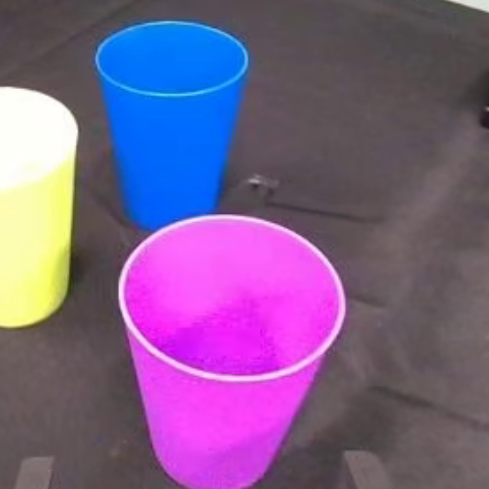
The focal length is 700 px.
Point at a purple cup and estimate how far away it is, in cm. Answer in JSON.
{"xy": [231, 303], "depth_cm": 24.3}
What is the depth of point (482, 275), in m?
0.32
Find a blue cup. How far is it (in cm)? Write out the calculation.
Position in the image: (172, 75)
Edges: (110, 134), (238, 108)
Span in the image = √((238 - 110)² + (134 - 108)²) = 131 px
Actual span ≈ 5.6 cm
Depth = focal length · actual span / span in the image = 700 · 5.6 / 131 = 29.9 cm
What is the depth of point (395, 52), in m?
0.46
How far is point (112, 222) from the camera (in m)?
0.34
